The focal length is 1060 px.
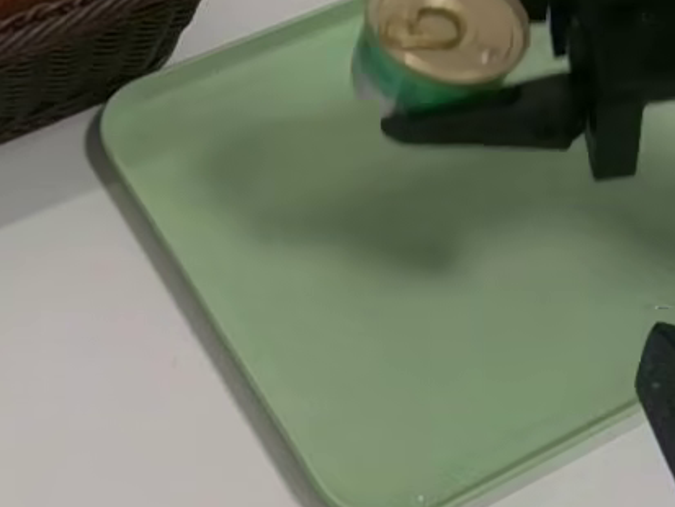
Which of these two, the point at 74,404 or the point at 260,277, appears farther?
the point at 260,277

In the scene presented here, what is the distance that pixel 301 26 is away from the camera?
58.1 centimetres

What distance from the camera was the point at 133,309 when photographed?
1.568ft

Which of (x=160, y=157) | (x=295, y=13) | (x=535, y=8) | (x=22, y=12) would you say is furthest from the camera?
(x=295, y=13)

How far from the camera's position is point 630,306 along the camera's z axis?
0.508 m

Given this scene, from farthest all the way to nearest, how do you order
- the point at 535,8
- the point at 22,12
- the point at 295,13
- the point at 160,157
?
the point at 295,13, the point at 160,157, the point at 535,8, the point at 22,12

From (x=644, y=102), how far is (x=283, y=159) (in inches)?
7.05

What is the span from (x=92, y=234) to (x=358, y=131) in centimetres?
14.6

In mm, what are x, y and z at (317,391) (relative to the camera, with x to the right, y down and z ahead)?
(-10, 61, 463)

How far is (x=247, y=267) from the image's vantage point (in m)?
0.497

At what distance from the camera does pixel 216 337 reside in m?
0.475

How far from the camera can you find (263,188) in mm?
523

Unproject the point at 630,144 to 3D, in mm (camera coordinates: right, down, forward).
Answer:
(109, -40, 432)

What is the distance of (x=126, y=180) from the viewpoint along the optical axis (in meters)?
0.510

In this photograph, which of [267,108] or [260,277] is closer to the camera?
[260,277]

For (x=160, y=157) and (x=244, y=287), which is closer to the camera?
(x=244, y=287)

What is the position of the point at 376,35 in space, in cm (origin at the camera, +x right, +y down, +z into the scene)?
(1.3, -8.2, 42.2)

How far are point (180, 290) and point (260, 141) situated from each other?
9.6 cm

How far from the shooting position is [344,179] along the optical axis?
0.533 m

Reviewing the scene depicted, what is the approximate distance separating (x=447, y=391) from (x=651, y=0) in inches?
6.79

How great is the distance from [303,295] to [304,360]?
0.034 meters

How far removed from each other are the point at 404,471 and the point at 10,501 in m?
0.166

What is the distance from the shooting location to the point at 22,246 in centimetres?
49.2
